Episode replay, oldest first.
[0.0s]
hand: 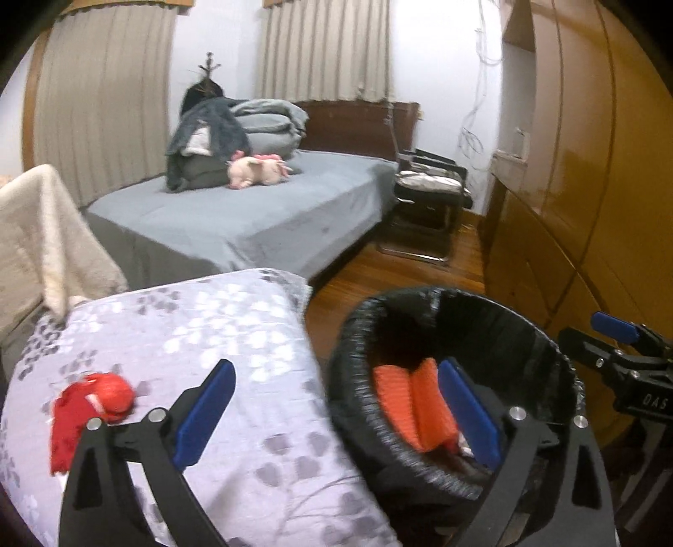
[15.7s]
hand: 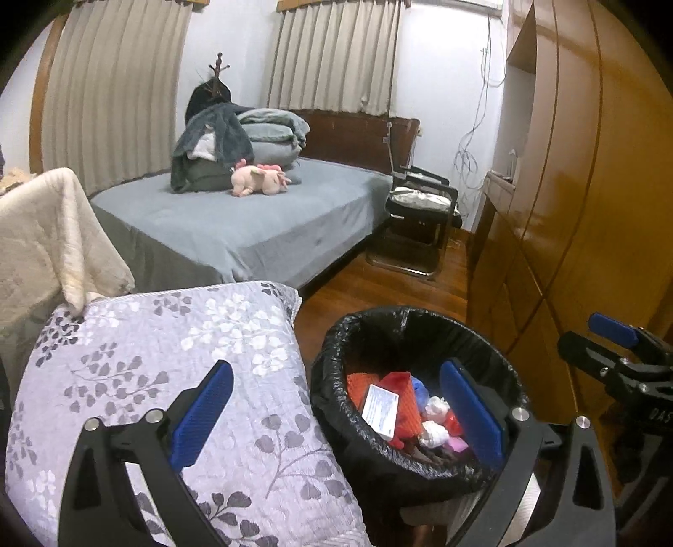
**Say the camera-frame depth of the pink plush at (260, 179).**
Roughly 117.7 cm.

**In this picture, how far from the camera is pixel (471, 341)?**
Roughly 44.0 cm.

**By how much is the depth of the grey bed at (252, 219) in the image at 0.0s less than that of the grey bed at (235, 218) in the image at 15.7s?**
13.6 cm.

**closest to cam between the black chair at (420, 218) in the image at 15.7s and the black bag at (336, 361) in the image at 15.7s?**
The black bag.

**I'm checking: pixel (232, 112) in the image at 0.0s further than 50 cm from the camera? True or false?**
True.

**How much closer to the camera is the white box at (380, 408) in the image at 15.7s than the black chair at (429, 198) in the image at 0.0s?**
95.9 cm.

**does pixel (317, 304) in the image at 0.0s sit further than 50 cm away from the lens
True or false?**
True.

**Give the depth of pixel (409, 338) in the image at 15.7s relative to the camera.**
Roughly 46.2 cm.

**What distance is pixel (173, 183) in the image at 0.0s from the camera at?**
Roughly 117.1 cm.

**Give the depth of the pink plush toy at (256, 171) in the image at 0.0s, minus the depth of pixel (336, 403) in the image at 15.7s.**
81.3 cm.

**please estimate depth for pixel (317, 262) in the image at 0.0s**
Roughly 105.9 cm.

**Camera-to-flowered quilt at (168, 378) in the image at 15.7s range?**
Roughly 29.8 cm.

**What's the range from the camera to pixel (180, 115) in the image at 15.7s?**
Roughly 191.5 cm.

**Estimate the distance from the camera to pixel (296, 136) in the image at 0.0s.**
Roughly 125.2 cm.

